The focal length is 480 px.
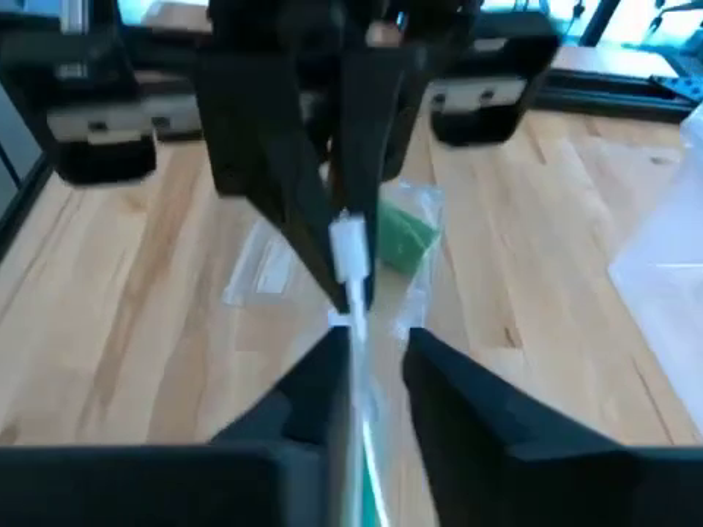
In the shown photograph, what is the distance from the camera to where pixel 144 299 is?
1.142ft

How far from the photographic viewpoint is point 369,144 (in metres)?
0.140

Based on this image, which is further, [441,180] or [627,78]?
[627,78]

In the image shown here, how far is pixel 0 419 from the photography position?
0.281 m

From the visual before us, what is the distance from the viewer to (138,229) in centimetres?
39.0

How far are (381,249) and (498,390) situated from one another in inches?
12.27

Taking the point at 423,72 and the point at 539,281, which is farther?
the point at 539,281

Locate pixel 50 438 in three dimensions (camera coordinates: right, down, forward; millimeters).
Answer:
(-182, 106, 278)

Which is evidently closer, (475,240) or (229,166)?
(229,166)

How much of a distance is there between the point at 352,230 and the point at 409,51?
0.210 ft

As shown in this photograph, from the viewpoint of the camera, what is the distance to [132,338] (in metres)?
0.327

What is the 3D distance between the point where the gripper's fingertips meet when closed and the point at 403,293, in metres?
0.277

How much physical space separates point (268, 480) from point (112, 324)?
0.340 meters

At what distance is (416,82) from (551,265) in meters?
0.318

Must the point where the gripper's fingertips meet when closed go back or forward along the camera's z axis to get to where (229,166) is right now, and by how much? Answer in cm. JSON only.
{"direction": "forward", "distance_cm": 5.2}

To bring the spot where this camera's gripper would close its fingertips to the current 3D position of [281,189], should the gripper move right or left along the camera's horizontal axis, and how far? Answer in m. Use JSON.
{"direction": "left", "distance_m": 0.027}

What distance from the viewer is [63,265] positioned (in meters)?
0.357

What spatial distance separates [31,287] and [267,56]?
0.995ft

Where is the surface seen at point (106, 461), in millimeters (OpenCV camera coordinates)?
(-18, 15, 34)

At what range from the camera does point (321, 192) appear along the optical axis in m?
0.133

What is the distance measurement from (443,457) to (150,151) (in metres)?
0.155

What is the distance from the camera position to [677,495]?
37mm

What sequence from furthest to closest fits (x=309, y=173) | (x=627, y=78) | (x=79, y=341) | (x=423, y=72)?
(x=627, y=78) > (x=79, y=341) > (x=423, y=72) > (x=309, y=173)

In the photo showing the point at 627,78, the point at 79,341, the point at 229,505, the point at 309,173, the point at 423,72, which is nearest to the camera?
the point at 229,505

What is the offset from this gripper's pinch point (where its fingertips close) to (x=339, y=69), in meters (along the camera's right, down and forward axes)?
(-0.011, -0.079, 0.037)

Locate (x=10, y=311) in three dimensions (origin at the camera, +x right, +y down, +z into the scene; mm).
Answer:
(-242, 34, 327)

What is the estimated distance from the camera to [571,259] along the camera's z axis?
0.434 metres
